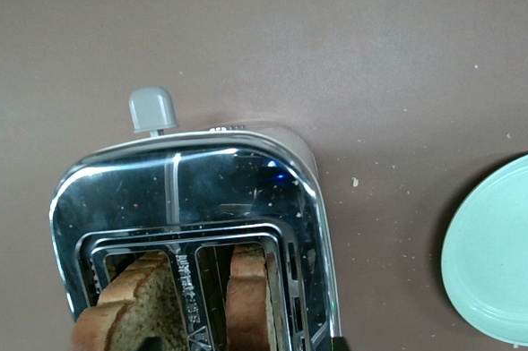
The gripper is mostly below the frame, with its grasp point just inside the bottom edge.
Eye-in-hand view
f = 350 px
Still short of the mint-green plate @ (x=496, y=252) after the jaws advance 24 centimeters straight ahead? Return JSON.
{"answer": false}

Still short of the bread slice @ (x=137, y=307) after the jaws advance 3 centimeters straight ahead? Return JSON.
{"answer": false}

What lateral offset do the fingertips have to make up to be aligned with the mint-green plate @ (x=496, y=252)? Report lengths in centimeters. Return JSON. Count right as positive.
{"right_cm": 23.7}

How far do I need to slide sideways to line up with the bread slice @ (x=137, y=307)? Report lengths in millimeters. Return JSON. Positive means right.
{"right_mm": -58}

